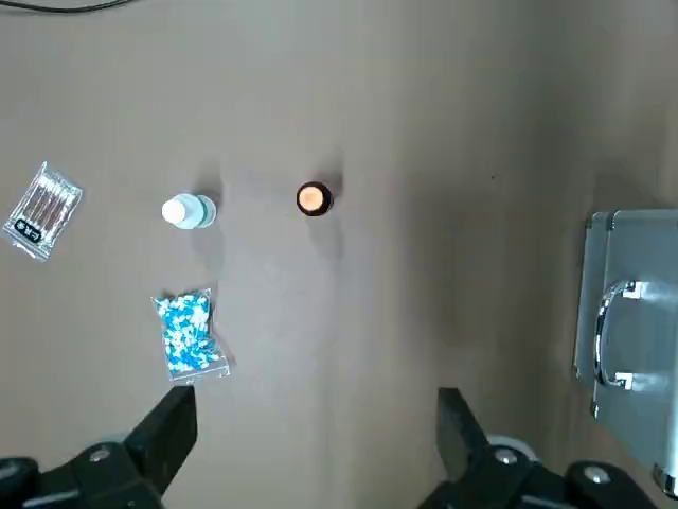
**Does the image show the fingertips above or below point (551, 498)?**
above

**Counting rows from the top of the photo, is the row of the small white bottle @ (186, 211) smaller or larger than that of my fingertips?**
smaller

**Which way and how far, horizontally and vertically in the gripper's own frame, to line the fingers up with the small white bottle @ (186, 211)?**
19.1 cm to the left, 6.6 cm up

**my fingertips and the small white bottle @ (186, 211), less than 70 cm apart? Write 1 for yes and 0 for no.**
1

